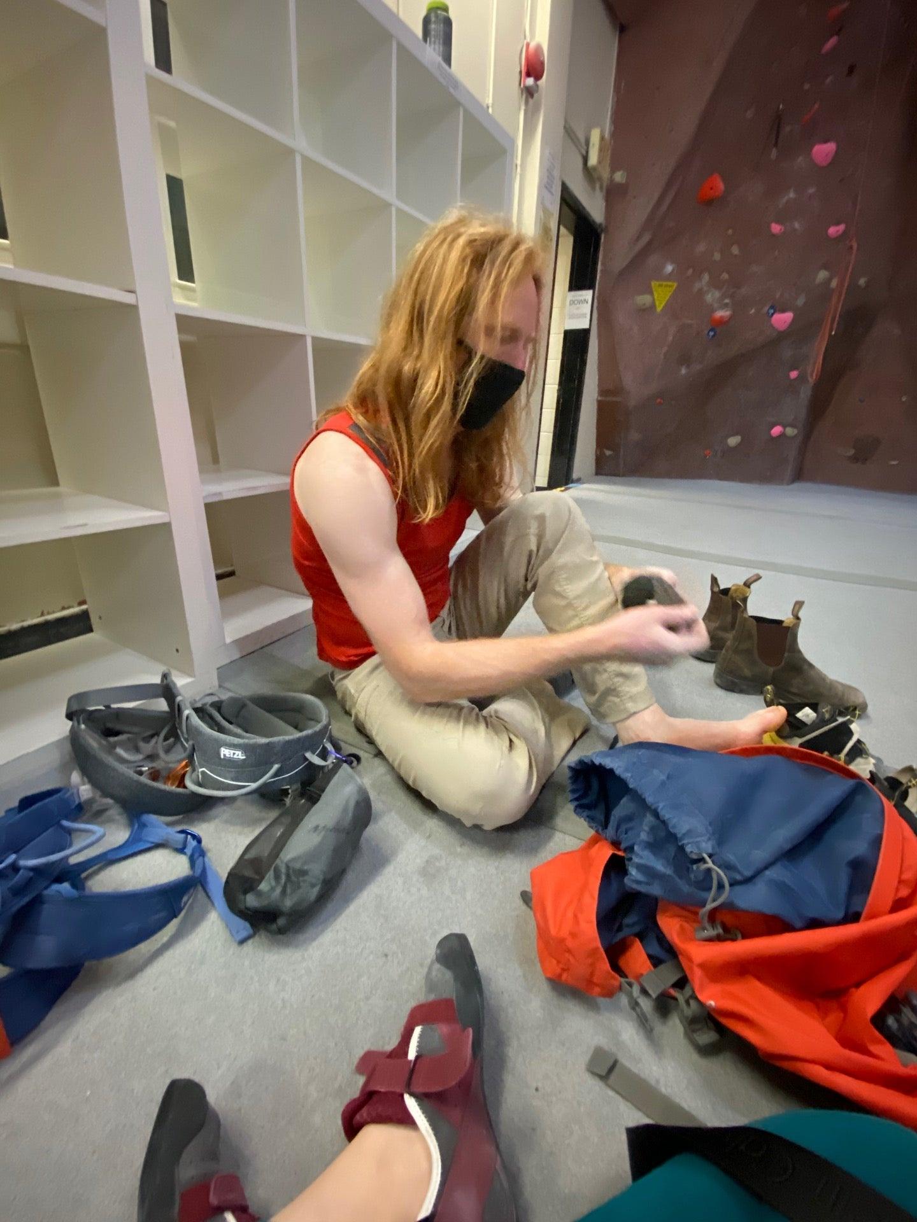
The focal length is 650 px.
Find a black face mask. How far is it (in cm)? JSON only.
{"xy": [489, 391], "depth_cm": 89.6}
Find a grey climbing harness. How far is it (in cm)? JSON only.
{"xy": [196, 744], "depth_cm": 94.7}
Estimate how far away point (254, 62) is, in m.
1.247
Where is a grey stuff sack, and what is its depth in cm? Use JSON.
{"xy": [300, 851], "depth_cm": 78.8}
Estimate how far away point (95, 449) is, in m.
1.172
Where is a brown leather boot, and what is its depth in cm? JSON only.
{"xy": [779, 665], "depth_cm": 125.3}
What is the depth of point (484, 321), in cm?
83.8
